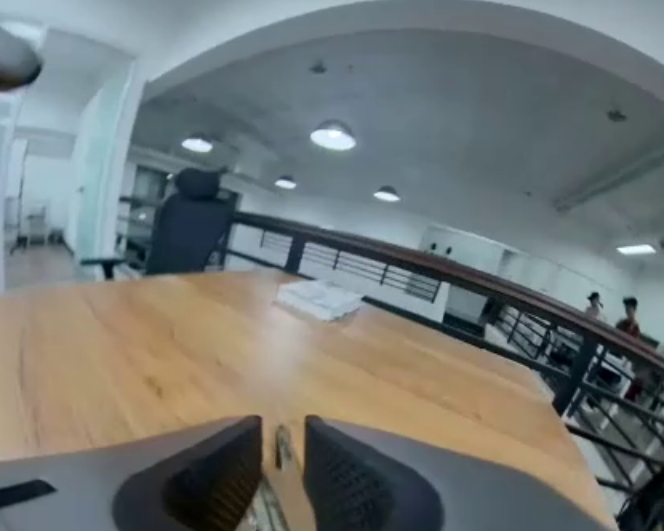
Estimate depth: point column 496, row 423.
approx. 13.6 in

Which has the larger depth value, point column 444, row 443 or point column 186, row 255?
point column 186, row 255

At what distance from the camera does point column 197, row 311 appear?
approx. 17.5 in

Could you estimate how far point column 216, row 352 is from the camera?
approx. 12.8 in

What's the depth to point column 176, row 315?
approx. 15.5 in

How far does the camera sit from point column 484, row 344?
approx. 33.4 in

